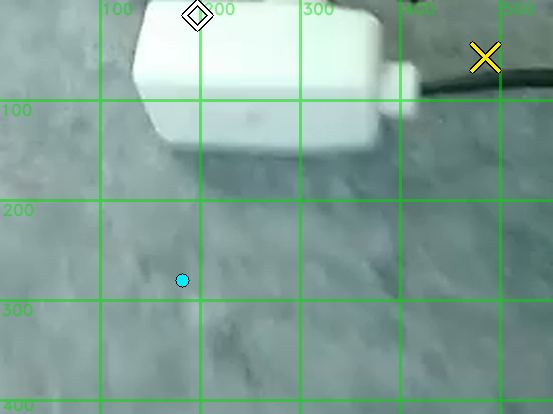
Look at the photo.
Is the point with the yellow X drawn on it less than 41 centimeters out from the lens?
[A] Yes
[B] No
[A]
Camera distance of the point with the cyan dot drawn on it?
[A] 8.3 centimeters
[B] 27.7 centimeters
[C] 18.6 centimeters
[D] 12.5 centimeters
[C]
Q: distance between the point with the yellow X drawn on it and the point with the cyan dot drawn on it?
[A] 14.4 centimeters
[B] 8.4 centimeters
[B]
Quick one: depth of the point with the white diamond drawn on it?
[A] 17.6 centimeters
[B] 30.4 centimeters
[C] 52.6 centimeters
[A]
